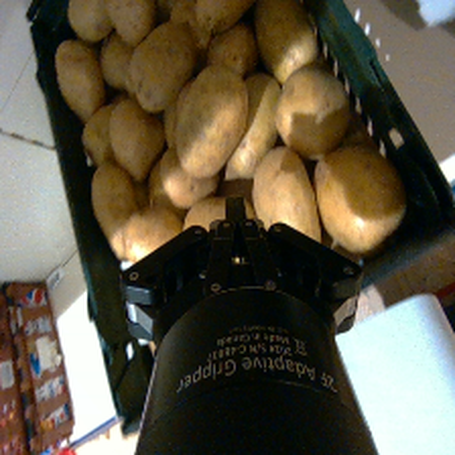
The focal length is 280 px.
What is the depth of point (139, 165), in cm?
37.8
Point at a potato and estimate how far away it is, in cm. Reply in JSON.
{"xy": [283, 191], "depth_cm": 25.8}
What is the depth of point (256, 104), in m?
0.30
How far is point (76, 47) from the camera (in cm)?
42.0
